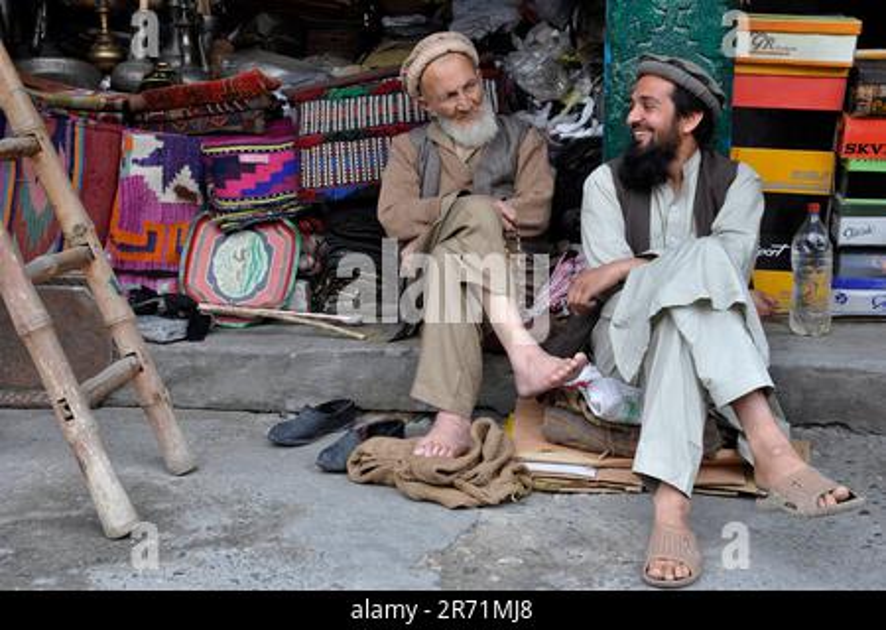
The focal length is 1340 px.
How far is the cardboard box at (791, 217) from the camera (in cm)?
485.5
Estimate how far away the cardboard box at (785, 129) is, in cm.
478.9
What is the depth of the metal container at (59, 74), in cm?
593.4
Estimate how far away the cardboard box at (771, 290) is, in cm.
493.0
